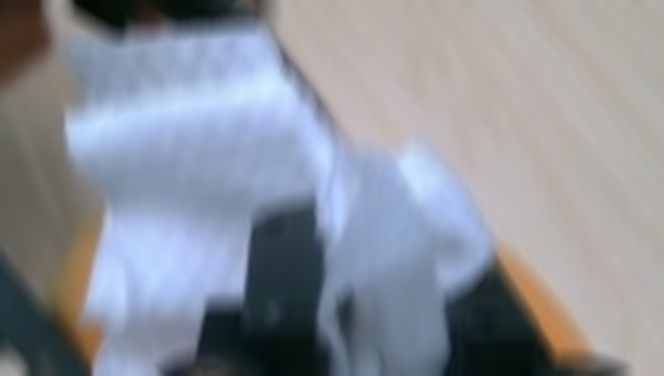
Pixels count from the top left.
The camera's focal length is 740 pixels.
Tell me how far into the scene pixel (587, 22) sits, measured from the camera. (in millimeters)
357 millimeters

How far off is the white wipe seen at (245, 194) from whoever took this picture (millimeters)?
116 millimeters

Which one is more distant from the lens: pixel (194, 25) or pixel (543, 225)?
Pixel (543, 225)

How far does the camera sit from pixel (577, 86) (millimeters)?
330 millimeters

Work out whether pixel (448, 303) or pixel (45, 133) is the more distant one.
Pixel (45, 133)

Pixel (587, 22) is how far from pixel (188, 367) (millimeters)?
331 millimeters

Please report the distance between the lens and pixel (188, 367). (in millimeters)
70 millimeters

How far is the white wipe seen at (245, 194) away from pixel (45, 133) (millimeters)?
184 millimeters

